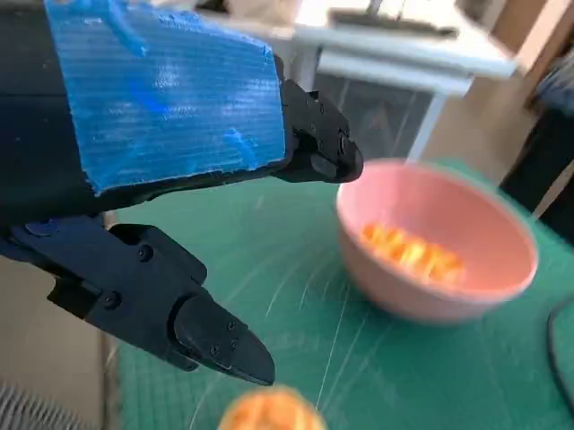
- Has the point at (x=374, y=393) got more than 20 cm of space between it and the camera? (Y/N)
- Y.
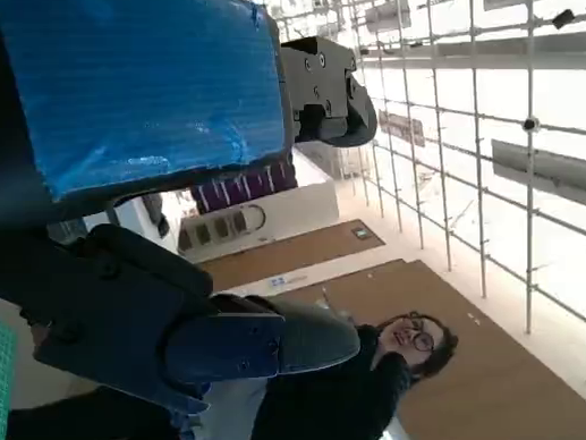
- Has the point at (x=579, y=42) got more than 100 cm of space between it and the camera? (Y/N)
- Y.
